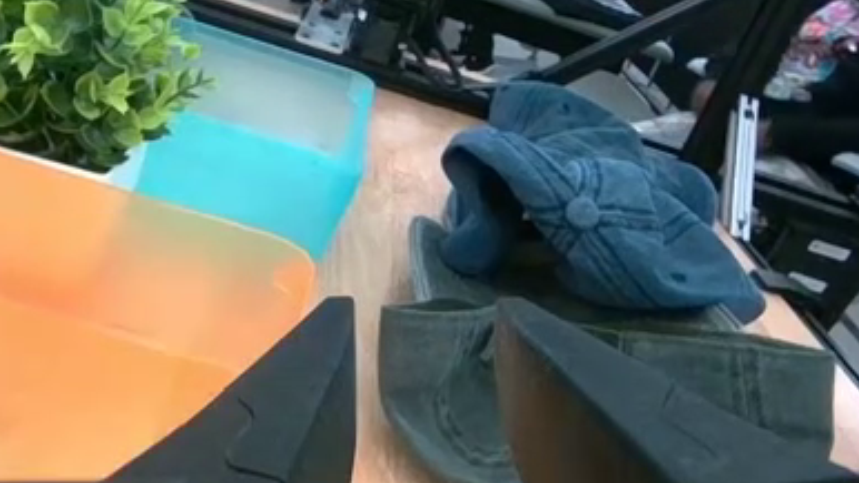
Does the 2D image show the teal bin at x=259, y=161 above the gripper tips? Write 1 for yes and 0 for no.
1

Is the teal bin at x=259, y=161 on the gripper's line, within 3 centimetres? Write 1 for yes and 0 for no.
0

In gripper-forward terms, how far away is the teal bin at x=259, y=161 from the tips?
23.9 centimetres

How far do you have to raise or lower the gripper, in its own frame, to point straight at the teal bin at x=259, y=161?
down by 4.9 centimetres

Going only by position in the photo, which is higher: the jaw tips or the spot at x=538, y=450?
the jaw tips

